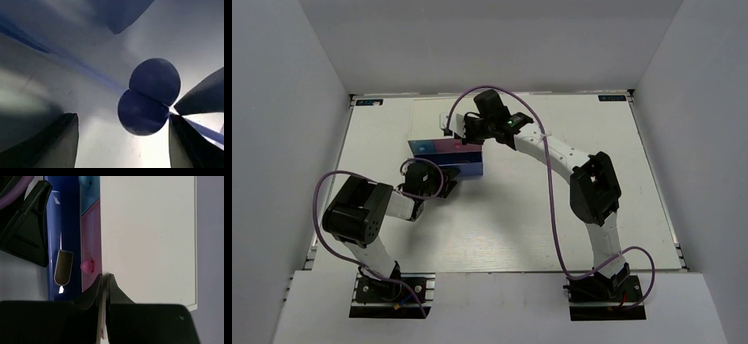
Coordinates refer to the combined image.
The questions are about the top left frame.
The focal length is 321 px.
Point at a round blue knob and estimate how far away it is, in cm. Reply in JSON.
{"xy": [142, 112], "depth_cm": 13.5}
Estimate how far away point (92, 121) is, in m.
0.179
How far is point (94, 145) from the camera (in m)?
0.194
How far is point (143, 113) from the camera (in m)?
0.135
